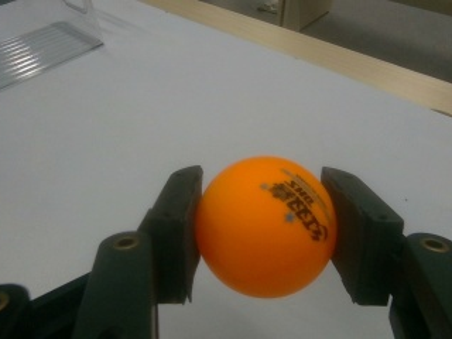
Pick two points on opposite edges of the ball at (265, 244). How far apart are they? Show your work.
Actual size ≈ 3.5 cm
Edges: (265, 157), (265, 297)
Size in pixels = 297 − 157 = 140 px
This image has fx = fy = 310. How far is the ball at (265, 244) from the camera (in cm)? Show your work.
Depth = focal length × actual size / size in pixels = 310 × 3.5 / 140 = 7.8 cm
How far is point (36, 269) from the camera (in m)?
0.175
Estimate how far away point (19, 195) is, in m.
0.208
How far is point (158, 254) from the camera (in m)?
0.071
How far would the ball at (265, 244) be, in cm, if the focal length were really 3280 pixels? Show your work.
Depth = focal length × actual size / size in pixels = 3280 × 3.5 / 140 = 82.0 cm
